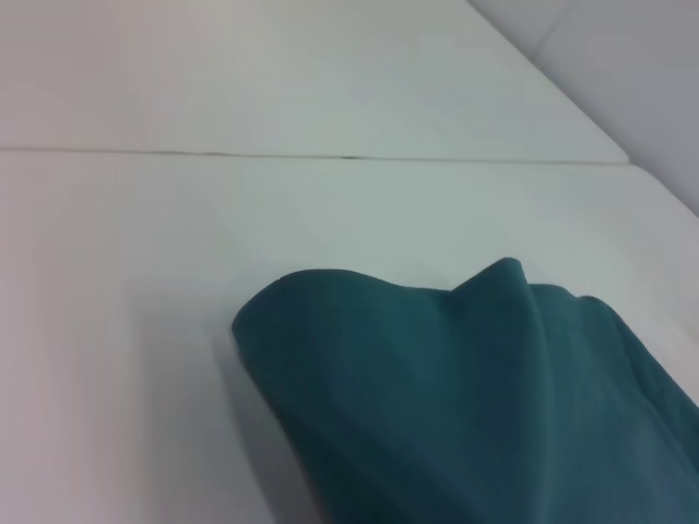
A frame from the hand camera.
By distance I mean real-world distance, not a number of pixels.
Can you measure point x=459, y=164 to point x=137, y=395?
352 millimetres
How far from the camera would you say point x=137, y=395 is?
240 millimetres
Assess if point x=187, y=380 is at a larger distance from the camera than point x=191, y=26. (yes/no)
no
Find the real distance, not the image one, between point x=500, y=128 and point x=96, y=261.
451 millimetres
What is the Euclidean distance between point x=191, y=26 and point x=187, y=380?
302 millimetres
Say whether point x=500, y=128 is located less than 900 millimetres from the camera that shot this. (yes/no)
yes
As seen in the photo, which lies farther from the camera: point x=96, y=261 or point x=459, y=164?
point x=459, y=164
